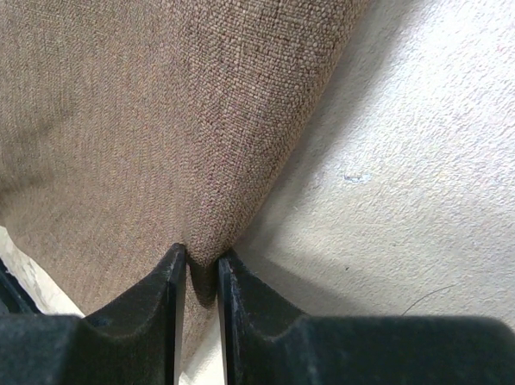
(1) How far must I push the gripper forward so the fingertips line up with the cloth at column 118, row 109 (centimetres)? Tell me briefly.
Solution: Approx. 5.0 cm.
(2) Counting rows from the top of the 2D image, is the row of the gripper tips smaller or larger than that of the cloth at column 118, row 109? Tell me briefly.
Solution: The row number is larger for the gripper tips.
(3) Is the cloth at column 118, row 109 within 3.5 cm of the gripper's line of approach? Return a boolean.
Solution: False
